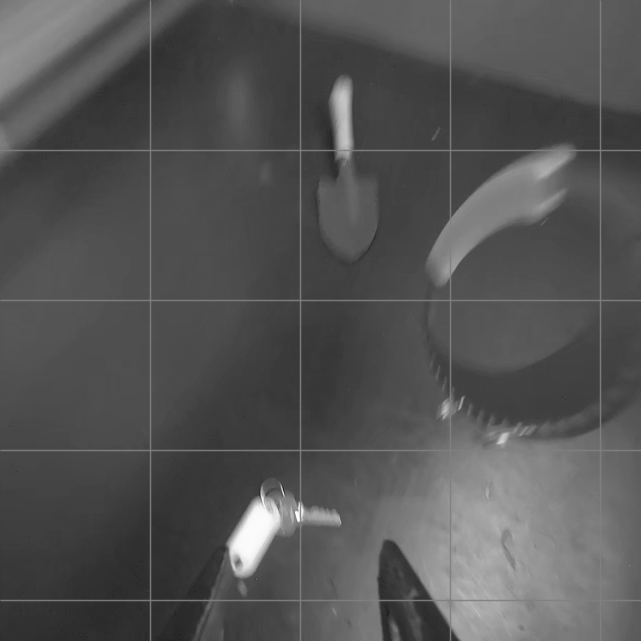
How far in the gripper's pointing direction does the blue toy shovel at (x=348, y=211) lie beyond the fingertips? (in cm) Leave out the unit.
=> 33.0
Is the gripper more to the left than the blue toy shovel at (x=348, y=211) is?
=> Yes
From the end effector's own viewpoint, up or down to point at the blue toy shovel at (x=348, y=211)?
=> up
